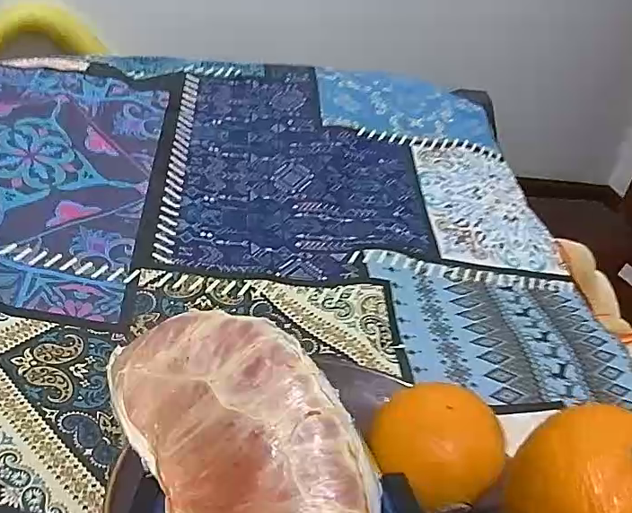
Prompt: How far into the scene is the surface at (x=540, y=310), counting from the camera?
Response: 15.3 inches

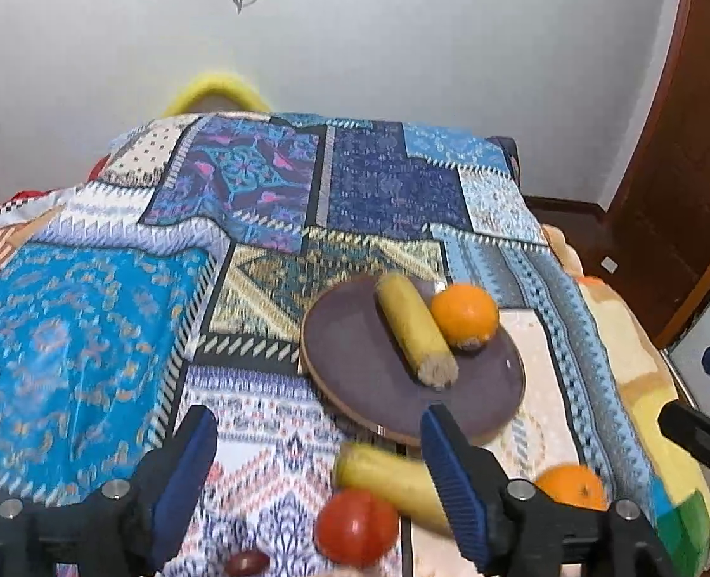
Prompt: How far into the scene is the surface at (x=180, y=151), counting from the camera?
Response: 17.8 inches

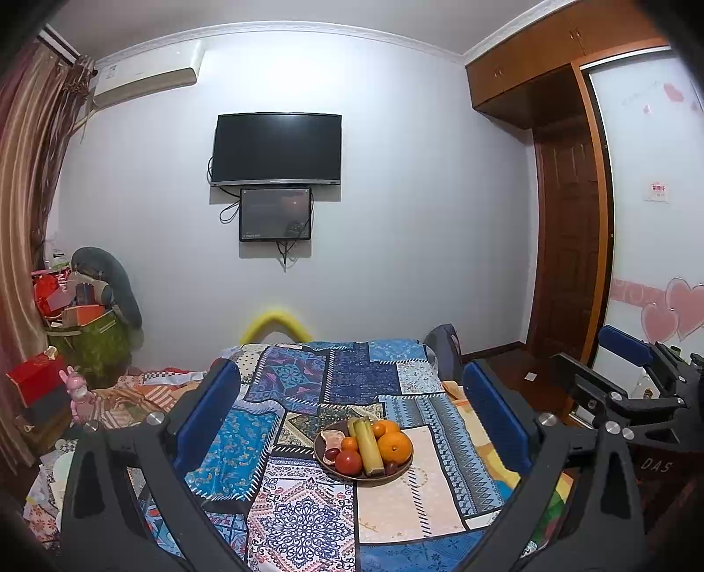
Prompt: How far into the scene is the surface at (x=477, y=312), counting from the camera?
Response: 76.0 inches

